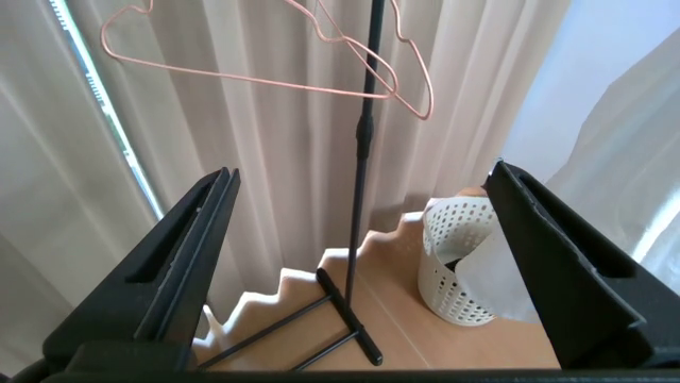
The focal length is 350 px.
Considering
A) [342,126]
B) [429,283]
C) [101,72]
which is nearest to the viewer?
[101,72]

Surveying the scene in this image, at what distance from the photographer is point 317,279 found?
1.383m

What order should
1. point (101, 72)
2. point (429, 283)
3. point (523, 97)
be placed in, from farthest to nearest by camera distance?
point (523, 97)
point (429, 283)
point (101, 72)

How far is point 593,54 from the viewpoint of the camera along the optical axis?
1175 millimetres

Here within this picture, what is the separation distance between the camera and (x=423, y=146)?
1.262 meters

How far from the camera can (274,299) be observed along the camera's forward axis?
1.323m

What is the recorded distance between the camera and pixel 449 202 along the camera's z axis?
1.285 meters

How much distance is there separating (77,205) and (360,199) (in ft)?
2.006

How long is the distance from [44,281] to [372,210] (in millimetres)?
1027

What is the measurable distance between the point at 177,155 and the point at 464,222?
106.8 cm

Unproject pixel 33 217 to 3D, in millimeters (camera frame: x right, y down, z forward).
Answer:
(-568, 49, 644)

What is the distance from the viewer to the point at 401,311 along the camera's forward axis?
4.288ft

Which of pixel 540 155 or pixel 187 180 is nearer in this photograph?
pixel 187 180

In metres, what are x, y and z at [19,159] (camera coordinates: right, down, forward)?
(-0.547, -0.056, 0.595)

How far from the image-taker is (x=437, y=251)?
4.762 feet

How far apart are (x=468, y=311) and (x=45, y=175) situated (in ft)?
3.920

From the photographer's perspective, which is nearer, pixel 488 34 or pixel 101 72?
pixel 101 72

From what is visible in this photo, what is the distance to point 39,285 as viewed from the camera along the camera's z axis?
740 millimetres

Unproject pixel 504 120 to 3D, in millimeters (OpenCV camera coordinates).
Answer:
(713, -302, 1475)

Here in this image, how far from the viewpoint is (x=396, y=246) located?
1524mm

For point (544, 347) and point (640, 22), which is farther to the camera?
point (544, 347)

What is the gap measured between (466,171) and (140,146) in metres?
1.373

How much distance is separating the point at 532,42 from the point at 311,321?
4.191ft
